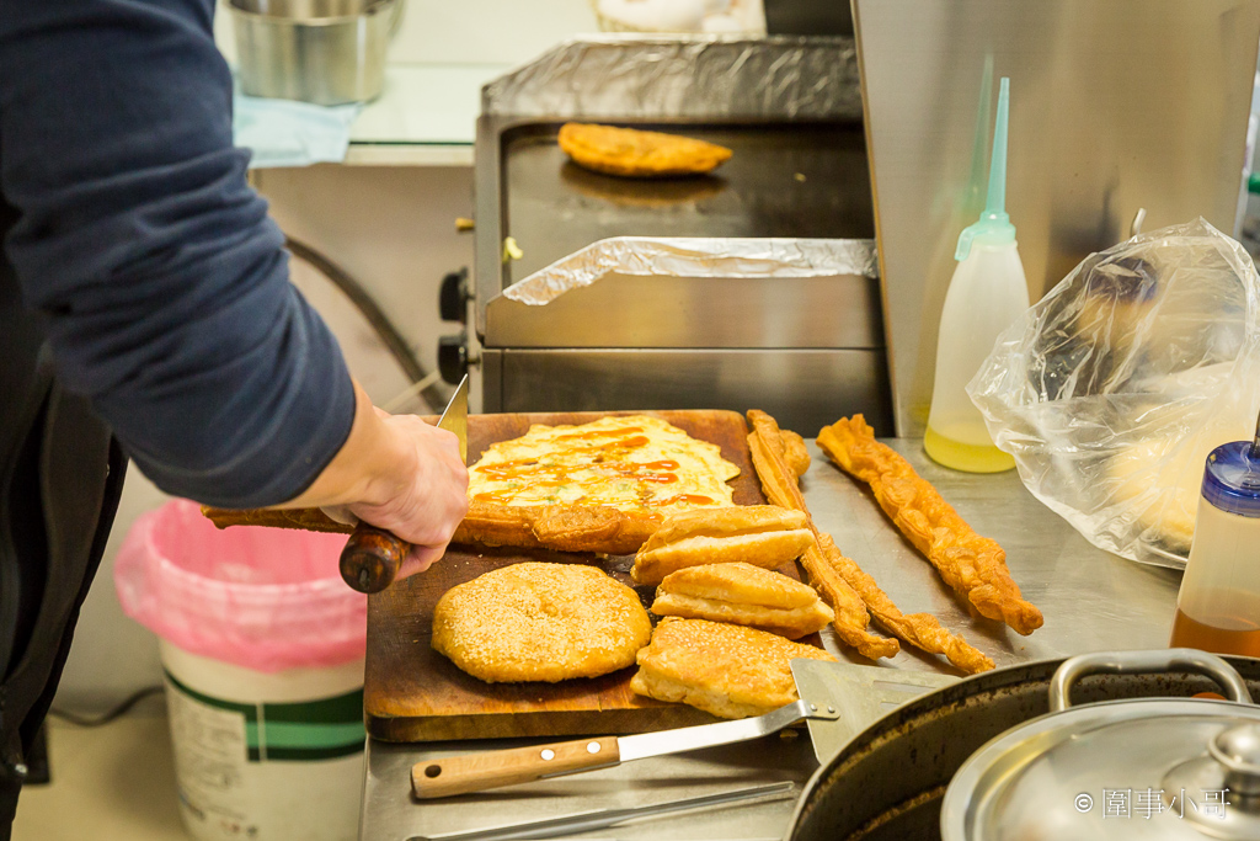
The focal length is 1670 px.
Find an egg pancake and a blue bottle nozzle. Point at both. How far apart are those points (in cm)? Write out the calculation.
Egg pancake: at (606, 468), depth ≈ 114.3 cm
Blue bottle nozzle: at (997, 189), depth ≈ 113.6 cm
Gap across the image ≈ 32.9 cm
Depth gap = 114.3 - 113.6 = 0.7 cm
Total distance = sqrt(gap across the image^2 + depth gap^2) = sqrt(32.9^2 + 0.7^2) = 32.9 cm
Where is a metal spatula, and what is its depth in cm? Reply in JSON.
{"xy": [596, 752], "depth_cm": 89.3}
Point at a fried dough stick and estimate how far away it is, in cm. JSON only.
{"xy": [857, 576], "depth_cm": 102.8}
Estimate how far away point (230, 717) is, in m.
1.38
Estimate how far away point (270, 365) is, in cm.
77.6
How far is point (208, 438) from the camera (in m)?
0.77
